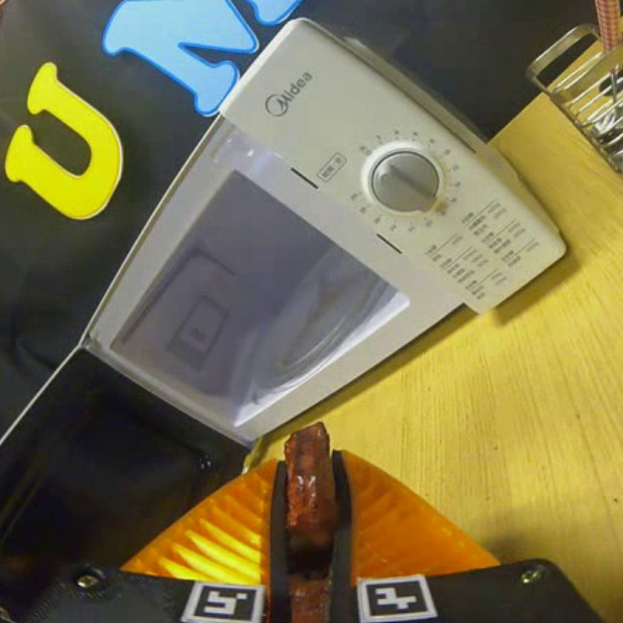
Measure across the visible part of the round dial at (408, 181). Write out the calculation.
True size ≈ 4.0 cm
Opposite edges: (368, 181), (440, 181)
Apparent size = 440 − 368 = 72 px
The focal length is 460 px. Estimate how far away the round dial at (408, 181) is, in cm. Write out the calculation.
Depth = focal length × true size / apparent size = 460 × 4.0 / 72 = 25.6 cm
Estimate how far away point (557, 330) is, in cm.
25.3
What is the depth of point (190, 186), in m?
0.316
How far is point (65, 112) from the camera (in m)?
0.755
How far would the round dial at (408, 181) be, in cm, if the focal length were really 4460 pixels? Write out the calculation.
Depth = focal length × true size / apparent size = 4460 × 4.0 / 72 = 247.8 cm
